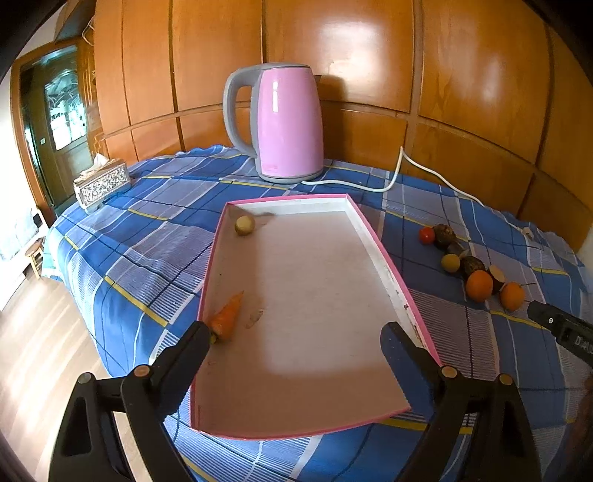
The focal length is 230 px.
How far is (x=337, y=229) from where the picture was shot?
0.313 metres

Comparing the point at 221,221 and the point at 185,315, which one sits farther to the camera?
the point at 221,221

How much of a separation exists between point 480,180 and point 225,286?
2.027ft

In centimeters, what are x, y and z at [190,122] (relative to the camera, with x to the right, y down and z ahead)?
(-36.9, -48.0, 64.1)

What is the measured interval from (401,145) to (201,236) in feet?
1.603

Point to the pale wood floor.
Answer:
[33, 334]

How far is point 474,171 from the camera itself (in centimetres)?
40.7

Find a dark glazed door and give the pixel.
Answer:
[56, 122]

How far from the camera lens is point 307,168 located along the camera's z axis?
1.379 feet

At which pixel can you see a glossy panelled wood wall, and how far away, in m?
[371,74], 0.379 m

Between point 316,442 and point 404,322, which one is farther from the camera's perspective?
point 404,322

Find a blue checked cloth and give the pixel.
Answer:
[167, 230]

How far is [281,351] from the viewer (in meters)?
0.184

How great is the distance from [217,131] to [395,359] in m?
0.777

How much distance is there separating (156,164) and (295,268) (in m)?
0.708

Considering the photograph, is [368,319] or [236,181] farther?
[236,181]

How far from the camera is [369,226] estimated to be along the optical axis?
27.2 cm

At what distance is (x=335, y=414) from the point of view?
0.462 ft

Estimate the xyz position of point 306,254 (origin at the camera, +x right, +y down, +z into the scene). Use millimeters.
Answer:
(14, -4, 275)

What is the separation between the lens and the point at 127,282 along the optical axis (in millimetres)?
243

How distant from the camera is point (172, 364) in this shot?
0.071 metres
